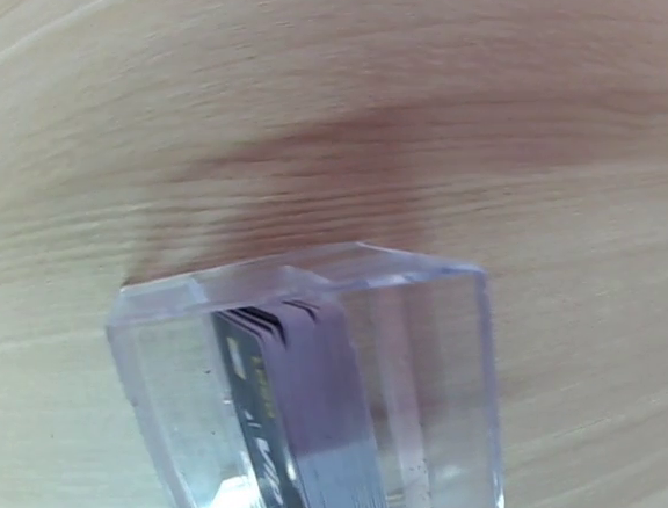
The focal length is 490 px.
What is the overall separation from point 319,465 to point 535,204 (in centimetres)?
11.8

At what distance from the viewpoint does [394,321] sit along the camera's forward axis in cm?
17.1

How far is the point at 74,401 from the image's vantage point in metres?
0.175

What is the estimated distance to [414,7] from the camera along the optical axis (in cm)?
15.8

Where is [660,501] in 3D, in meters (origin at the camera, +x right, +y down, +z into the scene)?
(0.166, 0.126, 0.183)

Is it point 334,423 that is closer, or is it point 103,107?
point 334,423

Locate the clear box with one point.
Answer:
(437, 392)

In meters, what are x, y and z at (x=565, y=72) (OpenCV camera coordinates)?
(0.085, -0.071, 0.160)

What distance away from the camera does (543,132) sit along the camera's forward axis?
0.535ft

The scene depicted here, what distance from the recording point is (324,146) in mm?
164

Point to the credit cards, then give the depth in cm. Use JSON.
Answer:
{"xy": [305, 425], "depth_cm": 10.6}

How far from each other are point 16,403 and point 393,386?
168mm

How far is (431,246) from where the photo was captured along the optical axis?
168 mm

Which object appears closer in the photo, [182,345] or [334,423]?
[334,423]

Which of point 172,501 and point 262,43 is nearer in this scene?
point 262,43

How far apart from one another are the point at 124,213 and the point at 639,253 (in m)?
0.199

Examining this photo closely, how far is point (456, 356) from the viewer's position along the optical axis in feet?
0.566

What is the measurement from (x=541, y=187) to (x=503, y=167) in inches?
0.63

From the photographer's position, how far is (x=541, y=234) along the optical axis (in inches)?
6.60
